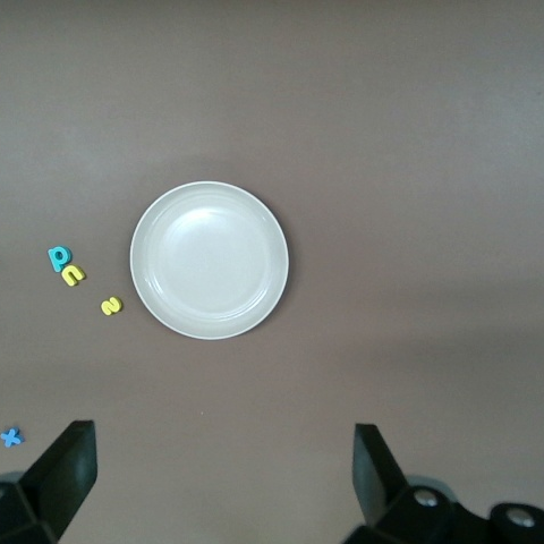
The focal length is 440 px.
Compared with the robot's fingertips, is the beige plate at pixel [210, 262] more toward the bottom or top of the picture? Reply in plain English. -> The beige plate at pixel [210, 262] is nearer the top of the picture than the robot's fingertips.
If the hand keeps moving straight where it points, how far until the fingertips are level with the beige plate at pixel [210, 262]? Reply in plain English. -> Along where the gripper points, the separation between its tips and the beige plate at pixel [210, 262] is 0.409 m.
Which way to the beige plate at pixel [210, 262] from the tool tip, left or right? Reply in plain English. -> In this image, the beige plate at pixel [210, 262] sits on the gripper's left.
